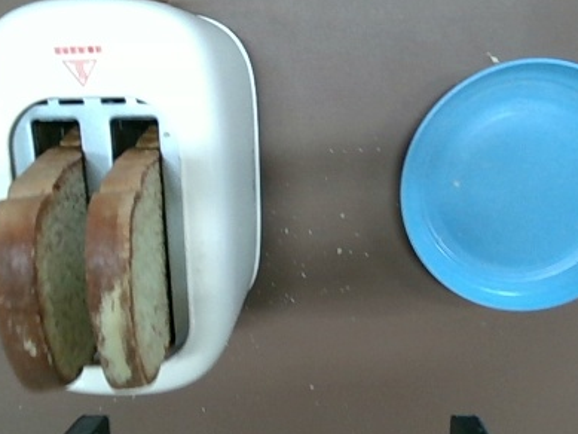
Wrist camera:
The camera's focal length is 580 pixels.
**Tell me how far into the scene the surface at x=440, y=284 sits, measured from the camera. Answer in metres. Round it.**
It's 0.48 m away.

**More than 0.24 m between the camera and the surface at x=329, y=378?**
Yes

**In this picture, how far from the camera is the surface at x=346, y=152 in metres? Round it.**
0.46 m from the camera.

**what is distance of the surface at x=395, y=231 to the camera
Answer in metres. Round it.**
The surface at x=395, y=231 sits about 0.47 m away.

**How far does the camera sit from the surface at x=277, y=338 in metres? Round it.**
Depth: 0.50 m.

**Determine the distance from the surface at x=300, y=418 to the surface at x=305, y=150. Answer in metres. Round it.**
That's roughly 0.24 m.

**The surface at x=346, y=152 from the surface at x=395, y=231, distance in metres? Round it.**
Roughly 0.08 m in a straight line.

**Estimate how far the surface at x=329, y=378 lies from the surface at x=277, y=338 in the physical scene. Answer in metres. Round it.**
Roughly 0.06 m in a straight line.

